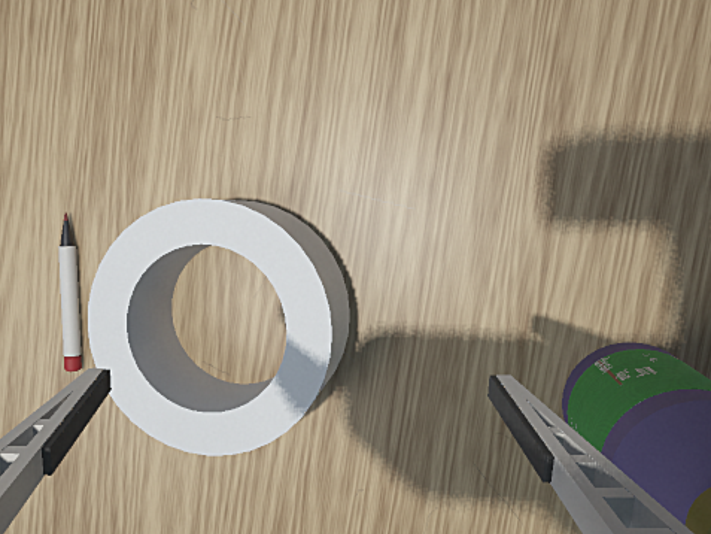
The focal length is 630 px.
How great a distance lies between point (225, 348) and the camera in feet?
1.068

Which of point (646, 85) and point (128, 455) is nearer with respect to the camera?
point (646, 85)

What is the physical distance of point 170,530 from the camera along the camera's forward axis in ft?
1.115

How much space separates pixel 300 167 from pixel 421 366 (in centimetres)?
11.5

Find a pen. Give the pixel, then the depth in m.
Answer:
[69,299], 0.328 m

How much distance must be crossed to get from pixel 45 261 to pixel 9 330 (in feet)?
0.153

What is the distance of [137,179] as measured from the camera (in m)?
0.325

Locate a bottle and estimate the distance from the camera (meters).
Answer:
(681, 439), 0.200 meters

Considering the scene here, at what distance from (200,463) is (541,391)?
0.591 ft

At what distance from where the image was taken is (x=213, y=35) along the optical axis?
0.312 m

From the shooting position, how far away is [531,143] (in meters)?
0.294

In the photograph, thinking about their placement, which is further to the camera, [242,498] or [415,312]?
[242,498]

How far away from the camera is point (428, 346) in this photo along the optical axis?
310 millimetres

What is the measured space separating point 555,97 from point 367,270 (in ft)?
0.383

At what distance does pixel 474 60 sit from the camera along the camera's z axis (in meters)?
0.295

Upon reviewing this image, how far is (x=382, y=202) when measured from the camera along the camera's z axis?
307mm

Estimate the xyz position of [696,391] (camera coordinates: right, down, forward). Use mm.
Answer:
(113, 41, 217)

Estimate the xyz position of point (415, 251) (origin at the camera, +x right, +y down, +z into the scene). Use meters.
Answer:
(0.029, -0.008, 0.306)
